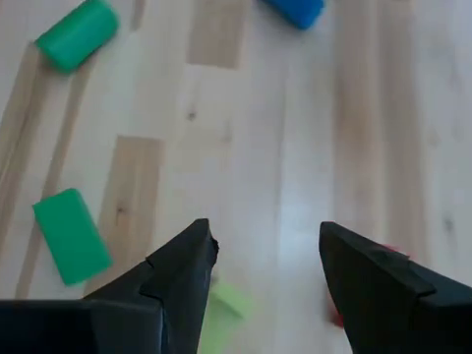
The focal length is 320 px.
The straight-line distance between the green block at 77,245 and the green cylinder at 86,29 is 16.3 centimetres.
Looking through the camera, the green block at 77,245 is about 21.1 centimetres away.
